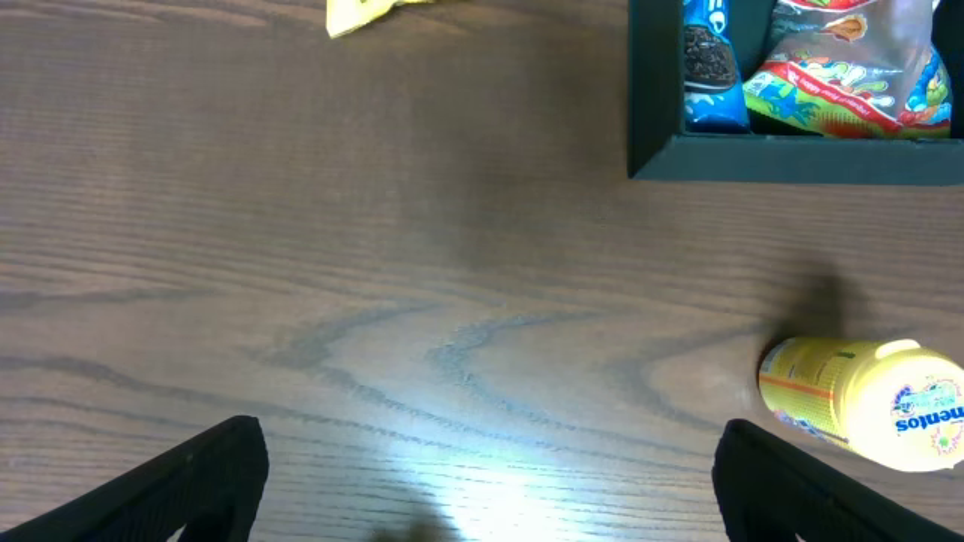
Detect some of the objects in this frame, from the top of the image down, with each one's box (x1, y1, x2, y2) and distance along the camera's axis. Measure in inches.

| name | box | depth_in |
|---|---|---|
| colorful snack bag | [744, 0, 952, 139] | 10.6 |
| colorful snack bag | [684, 0, 749, 132] | 10.2 |
| dark green box | [628, 0, 964, 185] | 10.1 |
| yellow mentos gum bottle | [759, 337, 964, 471] | 8.2 |

